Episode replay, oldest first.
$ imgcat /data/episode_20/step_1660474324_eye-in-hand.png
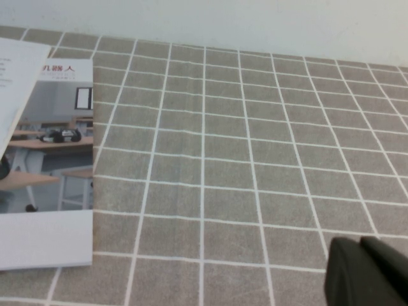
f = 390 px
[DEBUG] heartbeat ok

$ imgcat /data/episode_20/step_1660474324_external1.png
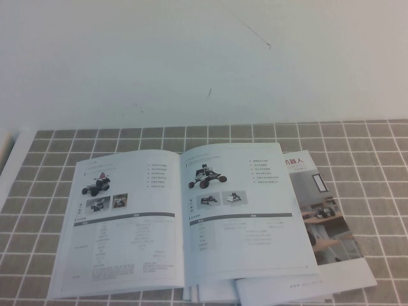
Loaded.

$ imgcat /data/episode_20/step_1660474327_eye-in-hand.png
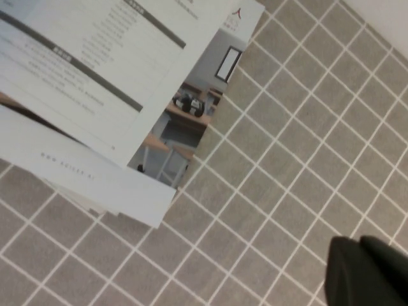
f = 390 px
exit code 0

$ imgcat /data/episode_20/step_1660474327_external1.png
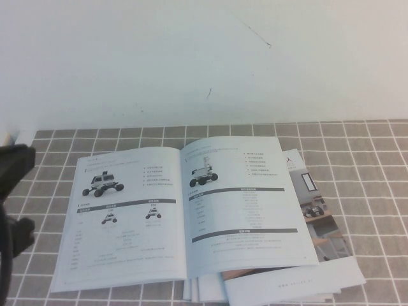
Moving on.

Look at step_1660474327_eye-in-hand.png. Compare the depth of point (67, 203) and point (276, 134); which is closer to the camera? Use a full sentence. Of the two, point (67, 203) and point (276, 134), the one nearest the camera is point (67, 203).
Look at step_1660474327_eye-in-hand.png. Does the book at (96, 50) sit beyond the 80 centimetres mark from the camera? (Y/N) N
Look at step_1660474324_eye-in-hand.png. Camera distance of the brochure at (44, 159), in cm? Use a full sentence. From where the picture was taken, the brochure at (44, 159) is about 34.1 centimetres away.
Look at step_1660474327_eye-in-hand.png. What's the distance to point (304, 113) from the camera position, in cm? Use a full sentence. The depth of point (304, 113) is 48.3 centimetres.
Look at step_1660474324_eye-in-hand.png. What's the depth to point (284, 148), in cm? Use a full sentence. From where the picture was taken, point (284, 148) is about 41.5 centimetres away.
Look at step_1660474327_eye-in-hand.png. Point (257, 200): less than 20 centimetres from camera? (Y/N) N
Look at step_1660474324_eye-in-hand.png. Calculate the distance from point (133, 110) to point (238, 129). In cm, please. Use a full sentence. From point (133, 110) to point (238, 129) it is 11.9 centimetres.
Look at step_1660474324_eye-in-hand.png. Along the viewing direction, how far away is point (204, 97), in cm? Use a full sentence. From the lens, point (204, 97) is about 47.4 centimetres away.
